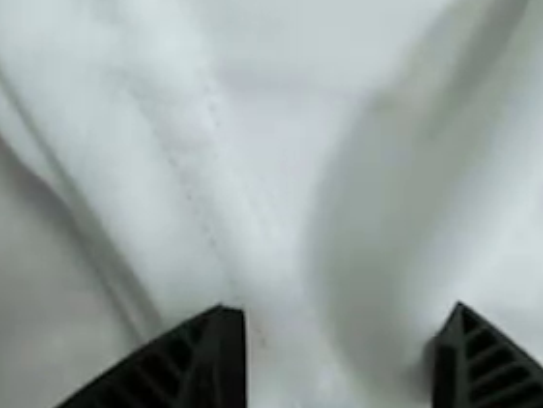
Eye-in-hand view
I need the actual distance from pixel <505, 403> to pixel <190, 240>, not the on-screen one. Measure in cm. They're about 5.1 cm apart.
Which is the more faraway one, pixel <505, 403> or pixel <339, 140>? Pixel <339, 140> is the more distant one.
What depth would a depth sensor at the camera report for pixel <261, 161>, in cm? About 12.9 cm from the camera.
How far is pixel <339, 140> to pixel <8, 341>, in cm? My estimate is 5.9 cm.
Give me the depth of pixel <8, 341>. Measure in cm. I'd estimate 13.6 cm.
